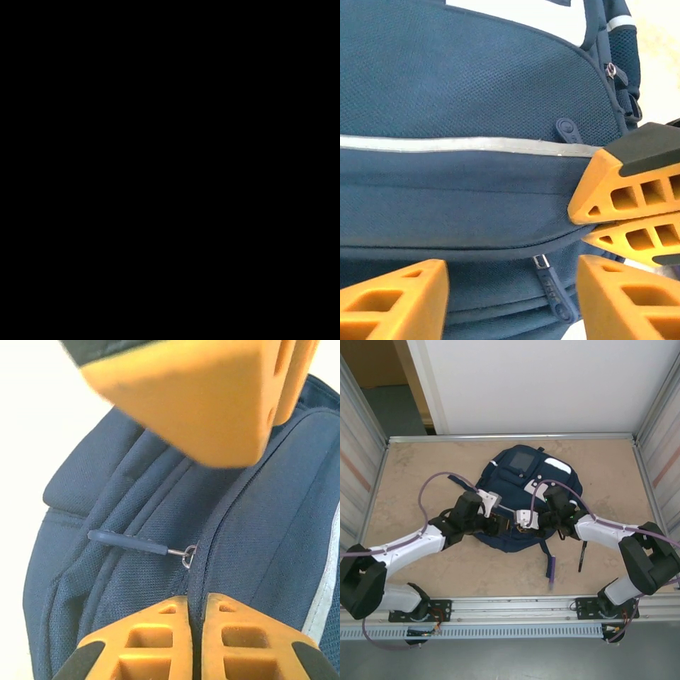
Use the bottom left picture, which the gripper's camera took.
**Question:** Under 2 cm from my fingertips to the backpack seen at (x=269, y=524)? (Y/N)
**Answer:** N

